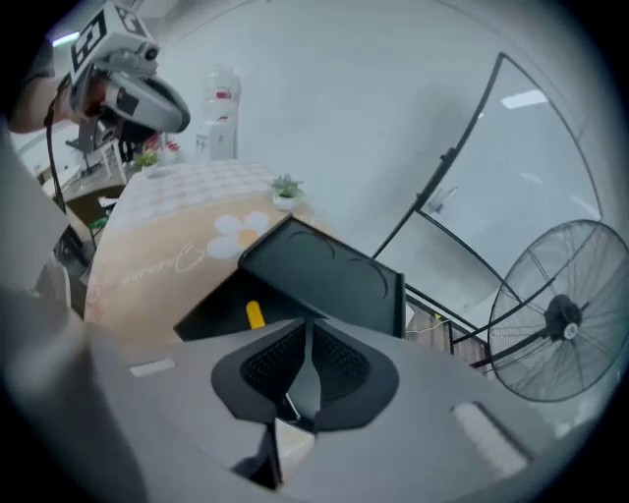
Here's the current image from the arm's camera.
Q1. What's the additional depth of pixel (x=305, y=158) compared with the container at (x=323, y=275) in inches?
A1. 29 inches

Q2. how far is the container at (x=323, y=275) from pixel (x=211, y=204) in real life
Measure in inches.
A2. 14 inches

Q3. Please tell me the depth of pixel (x=309, y=232) as seen from the camera. Measure in inches.
A3. 10 inches

